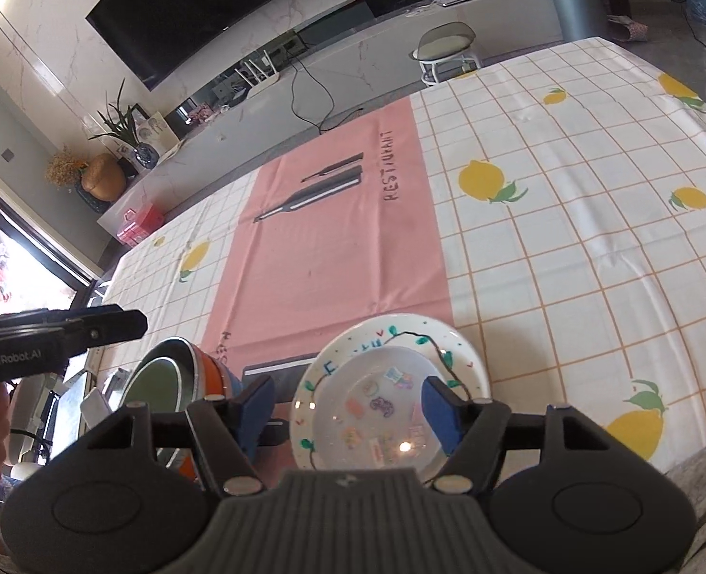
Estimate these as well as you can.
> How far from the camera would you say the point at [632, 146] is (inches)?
That's 10.4 in.
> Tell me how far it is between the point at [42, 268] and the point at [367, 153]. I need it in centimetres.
I'd say 287.8 cm.
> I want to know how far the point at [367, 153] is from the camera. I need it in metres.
I'd estimate 0.473 m.
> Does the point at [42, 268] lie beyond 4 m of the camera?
No
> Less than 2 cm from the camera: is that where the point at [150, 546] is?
No
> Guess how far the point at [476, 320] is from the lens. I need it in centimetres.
About 25.8 cm.
